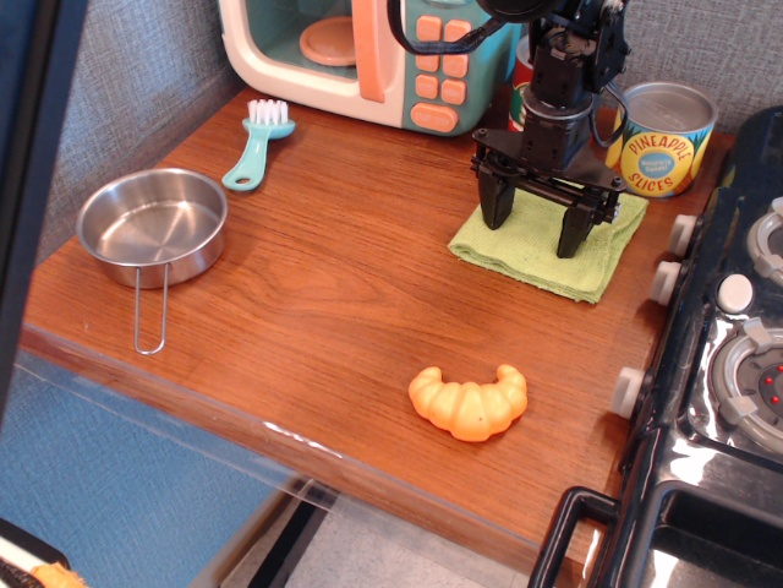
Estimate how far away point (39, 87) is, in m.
0.151
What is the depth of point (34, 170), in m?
0.156
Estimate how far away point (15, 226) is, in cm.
15.7
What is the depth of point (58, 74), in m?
0.153
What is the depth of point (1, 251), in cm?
15.7
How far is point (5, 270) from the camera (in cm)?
15.9
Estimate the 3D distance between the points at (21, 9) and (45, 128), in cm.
2.4
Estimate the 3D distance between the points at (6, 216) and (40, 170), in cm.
1.2
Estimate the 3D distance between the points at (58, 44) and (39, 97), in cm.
1.1
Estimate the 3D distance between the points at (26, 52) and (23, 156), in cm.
2.1
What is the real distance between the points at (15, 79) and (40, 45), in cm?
0.8
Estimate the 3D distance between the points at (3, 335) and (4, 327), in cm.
0.2
